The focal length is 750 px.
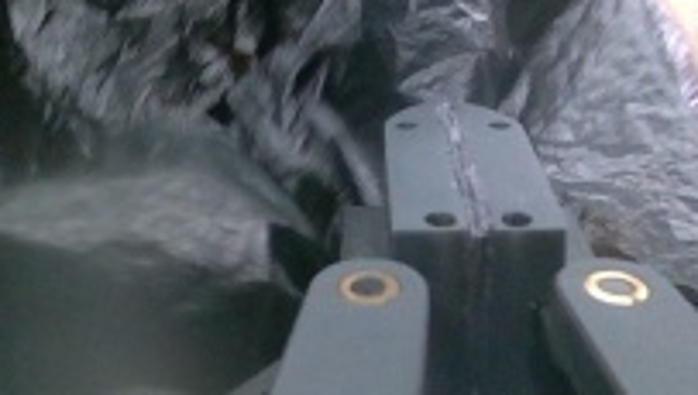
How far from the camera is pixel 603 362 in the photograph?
6.1cm

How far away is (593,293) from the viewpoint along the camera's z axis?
69mm

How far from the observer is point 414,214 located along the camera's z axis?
8.2 centimetres

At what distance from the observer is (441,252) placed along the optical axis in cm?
7.9

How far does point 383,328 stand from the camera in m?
0.064
